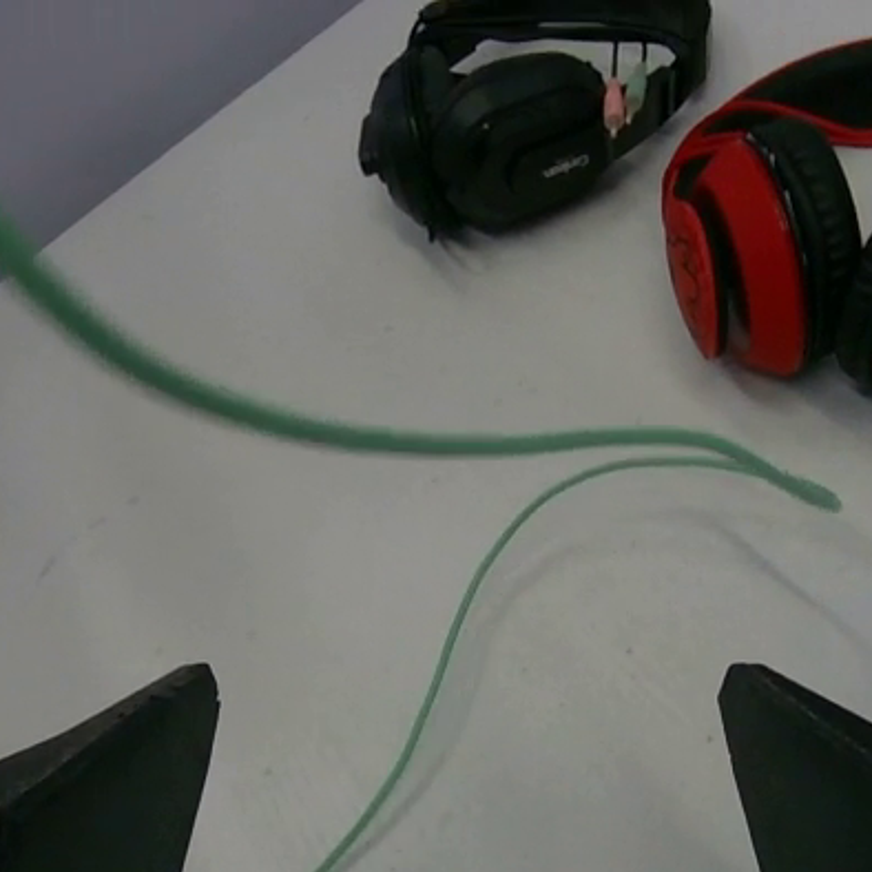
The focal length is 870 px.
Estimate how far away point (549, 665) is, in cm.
32.0
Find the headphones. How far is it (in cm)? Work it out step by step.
Location: (490, 149)
Edges: (366, 118), (667, 118)
Apparent span = 667 - 366 = 301 px
True span ≈ 14.5 cm
Depth = focal length * true span / apparent span = 870 * 14.5 / 301 = 41.9 cm
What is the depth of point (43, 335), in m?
0.536
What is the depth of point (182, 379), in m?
0.470
